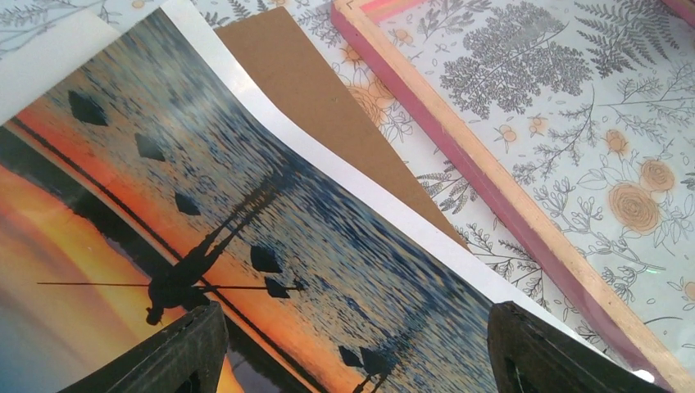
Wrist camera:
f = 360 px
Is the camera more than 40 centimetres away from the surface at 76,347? no
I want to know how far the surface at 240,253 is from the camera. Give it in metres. 0.206 metres
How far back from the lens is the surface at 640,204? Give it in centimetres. 26.3 centimetres
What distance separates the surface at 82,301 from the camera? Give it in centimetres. 18.7 centimetres
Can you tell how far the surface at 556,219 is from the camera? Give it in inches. 9.8 inches
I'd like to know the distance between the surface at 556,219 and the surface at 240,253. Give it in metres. 0.215 metres
